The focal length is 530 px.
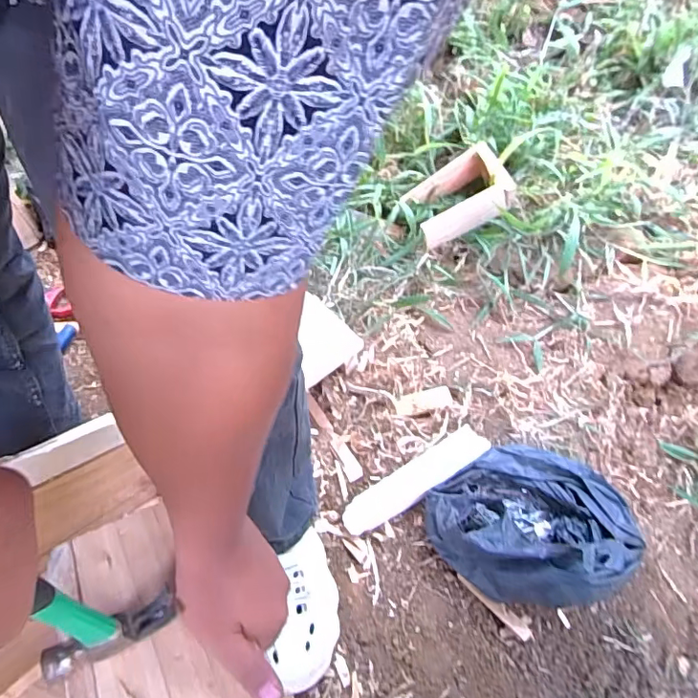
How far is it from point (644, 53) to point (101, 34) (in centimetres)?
152.4

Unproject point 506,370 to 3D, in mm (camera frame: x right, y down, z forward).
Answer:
(266, 36, 905)

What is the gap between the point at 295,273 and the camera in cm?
19.3

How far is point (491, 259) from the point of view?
101.3 cm

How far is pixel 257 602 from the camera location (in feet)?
1.339

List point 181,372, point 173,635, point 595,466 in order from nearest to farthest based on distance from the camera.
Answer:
point 181,372 → point 173,635 → point 595,466

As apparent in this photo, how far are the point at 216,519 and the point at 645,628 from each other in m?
0.749

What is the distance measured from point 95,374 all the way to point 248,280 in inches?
34.20

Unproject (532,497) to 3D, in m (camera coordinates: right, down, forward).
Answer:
(0.275, 0.223, 0.802)

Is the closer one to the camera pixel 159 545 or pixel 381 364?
pixel 159 545

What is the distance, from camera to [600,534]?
2.470 ft

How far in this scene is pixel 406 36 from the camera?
0.440ft

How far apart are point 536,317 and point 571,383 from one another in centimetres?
13.5

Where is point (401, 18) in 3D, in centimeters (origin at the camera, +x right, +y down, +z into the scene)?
(1.3, -8.1, 13.1)

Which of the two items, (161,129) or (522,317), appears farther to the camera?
(522,317)

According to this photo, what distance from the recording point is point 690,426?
2.906 ft

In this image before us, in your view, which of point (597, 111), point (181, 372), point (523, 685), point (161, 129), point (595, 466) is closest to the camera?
point (161, 129)

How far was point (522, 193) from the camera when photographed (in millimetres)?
1109

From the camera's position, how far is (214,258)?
0.562 feet

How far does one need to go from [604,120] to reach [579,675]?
111.3cm

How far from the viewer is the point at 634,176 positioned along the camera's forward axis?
1060 mm

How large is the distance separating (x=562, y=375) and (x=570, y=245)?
0.255 metres

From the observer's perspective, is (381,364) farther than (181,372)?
Yes
